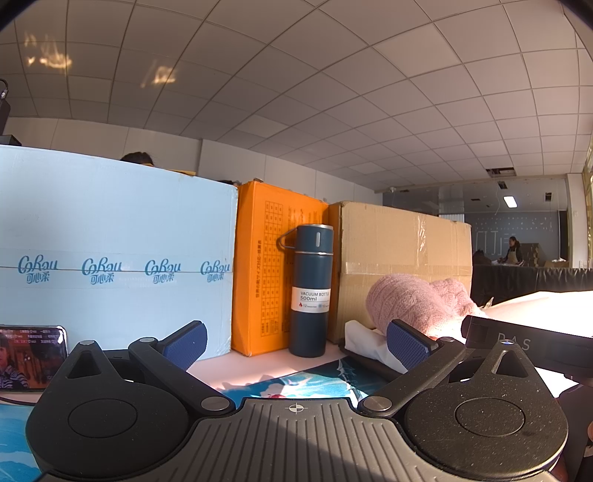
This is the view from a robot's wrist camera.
The point at (501, 215) or the point at (392, 134), which one's closer?

point at (392, 134)

Taking depth into account, what's the distance between the point at (413, 247) and the point at (340, 171) (m)?

4.87

Is the separation between the point at (340, 171) and the camera under 12 m? Reply YES or NO.

YES.

Is the point at (413, 247) less than 0.3 m out from the lens? Reply YES or NO.

NO.

Find the real distance, not the image one, between the point at (501, 215) and the point at (392, 134). [m]

4.39

How far is it from the point at (267, 178) over to the point at (65, 222) (m)?

4.47

closer one? the point at (116, 154) / the point at (267, 178)

point at (116, 154)

Looking at this photo, what's the depth of the point at (65, 222) (m)?

0.23

